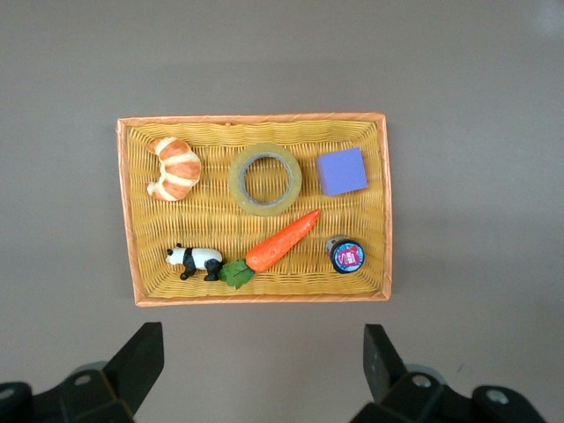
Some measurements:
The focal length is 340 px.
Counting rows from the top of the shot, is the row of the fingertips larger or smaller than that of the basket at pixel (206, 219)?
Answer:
Larger
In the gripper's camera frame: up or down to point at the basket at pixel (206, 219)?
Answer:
Up
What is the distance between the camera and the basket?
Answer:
0.569 metres
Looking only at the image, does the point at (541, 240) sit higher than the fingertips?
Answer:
Yes
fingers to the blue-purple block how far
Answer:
0.375 metres
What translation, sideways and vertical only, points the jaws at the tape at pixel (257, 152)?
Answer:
Left 0.031 metres / up 0.126 metres
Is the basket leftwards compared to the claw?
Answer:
Yes
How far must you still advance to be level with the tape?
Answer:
0.365 metres
